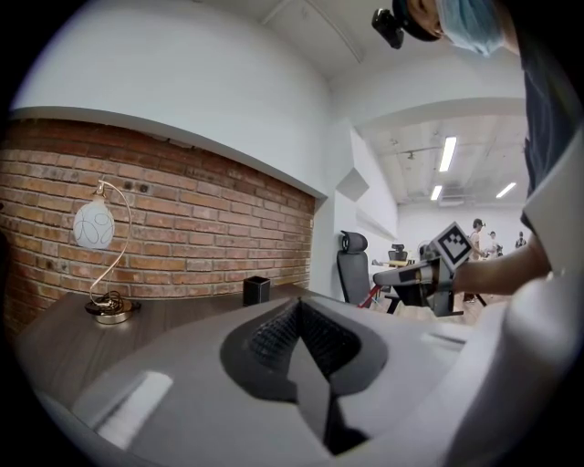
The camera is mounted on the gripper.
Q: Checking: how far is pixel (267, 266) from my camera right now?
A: About 80.1 cm.
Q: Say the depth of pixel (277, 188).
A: About 85.5 cm.
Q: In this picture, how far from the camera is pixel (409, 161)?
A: About 235.4 cm.
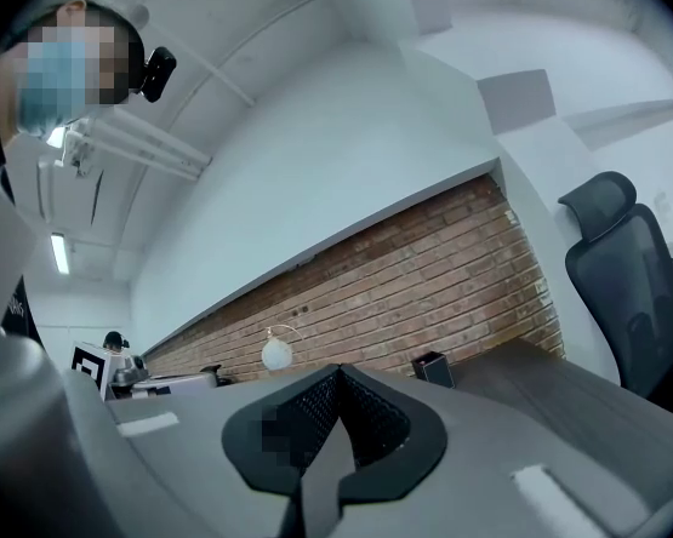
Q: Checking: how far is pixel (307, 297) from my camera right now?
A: About 92.2 cm.
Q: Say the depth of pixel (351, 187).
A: About 73.7 cm.
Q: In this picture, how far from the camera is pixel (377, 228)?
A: About 80.7 cm.
